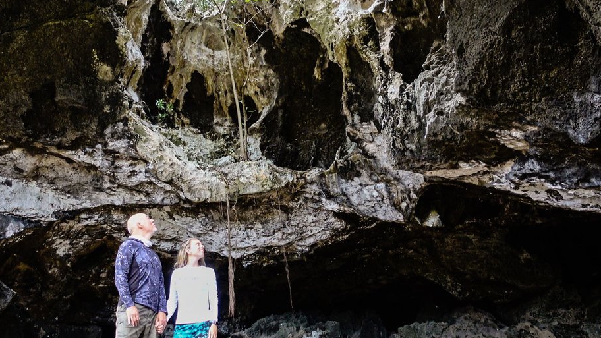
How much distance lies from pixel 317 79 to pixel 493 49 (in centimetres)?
338

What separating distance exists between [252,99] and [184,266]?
5.18 meters

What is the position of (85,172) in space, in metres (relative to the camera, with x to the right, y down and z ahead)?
(-2.81, 0.05, 7.60)

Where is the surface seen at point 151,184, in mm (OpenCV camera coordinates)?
(-1958, 208, 7681)

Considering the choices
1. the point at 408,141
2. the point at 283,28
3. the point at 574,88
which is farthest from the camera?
the point at 283,28

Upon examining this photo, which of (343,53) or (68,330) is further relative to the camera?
(68,330)

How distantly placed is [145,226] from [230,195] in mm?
3630

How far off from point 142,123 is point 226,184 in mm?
1358

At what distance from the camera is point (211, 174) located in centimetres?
778

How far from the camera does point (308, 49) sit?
8.43 m

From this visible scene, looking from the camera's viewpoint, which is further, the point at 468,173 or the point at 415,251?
the point at 415,251

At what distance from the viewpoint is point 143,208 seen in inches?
313

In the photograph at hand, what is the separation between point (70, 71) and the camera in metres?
6.97

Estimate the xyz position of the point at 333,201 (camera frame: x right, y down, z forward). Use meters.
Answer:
(0.43, 0.43, 7.86)

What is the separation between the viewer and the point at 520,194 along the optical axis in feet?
21.8

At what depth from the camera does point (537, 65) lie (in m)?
5.44

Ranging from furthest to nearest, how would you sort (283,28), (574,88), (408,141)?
(283,28) → (408,141) → (574,88)

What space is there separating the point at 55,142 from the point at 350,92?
377 cm

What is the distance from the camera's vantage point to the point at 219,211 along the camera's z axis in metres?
8.16

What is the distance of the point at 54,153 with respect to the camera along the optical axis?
7376 mm

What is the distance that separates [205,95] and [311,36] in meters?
2.02

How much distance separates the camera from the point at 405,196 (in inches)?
291

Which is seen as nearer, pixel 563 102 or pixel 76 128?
pixel 563 102
